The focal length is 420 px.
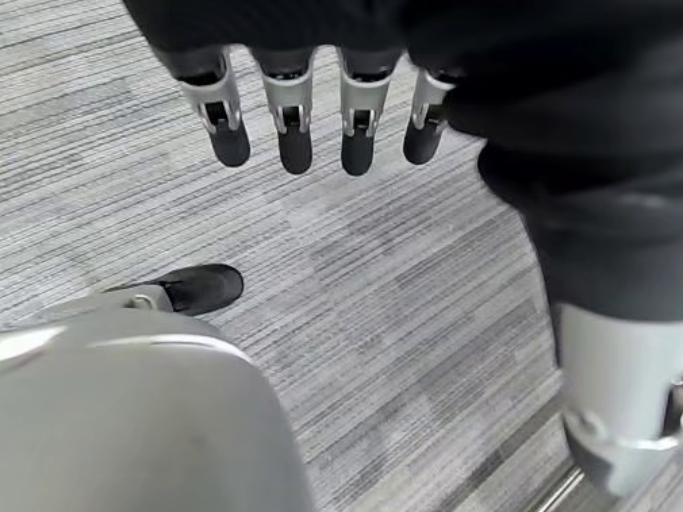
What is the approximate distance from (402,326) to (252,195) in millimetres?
330

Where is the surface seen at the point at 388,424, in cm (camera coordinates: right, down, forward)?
(7.9, 28.4, 70.4)

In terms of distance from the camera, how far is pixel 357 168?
0.609ft

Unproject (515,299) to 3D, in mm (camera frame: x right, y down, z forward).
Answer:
(340, 85, 819)

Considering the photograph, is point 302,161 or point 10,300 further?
point 10,300

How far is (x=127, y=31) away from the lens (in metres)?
0.598

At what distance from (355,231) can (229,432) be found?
1.795 ft

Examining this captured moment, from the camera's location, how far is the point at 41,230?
21.74 inches

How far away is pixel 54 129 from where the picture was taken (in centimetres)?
56.3

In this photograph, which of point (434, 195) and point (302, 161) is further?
point (434, 195)

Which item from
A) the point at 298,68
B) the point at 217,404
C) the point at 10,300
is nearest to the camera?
the point at 298,68

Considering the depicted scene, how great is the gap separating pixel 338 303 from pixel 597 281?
0.635 meters

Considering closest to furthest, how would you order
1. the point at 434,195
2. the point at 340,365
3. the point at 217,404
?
1. the point at 217,404
2. the point at 340,365
3. the point at 434,195

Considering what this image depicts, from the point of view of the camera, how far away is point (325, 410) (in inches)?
26.18

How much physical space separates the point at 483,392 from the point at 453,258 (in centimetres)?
25.7

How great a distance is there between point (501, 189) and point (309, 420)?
0.654 meters

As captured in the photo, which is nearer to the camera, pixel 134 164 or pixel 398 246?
pixel 134 164

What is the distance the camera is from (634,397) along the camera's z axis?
6.2cm

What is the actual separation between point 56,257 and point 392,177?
1.655 feet

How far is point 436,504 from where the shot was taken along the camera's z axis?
0.730 meters

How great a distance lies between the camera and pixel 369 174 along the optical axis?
2.336 ft

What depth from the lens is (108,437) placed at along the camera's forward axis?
0.150 meters

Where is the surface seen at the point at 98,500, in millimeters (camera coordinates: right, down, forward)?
(-76, 76, 134)
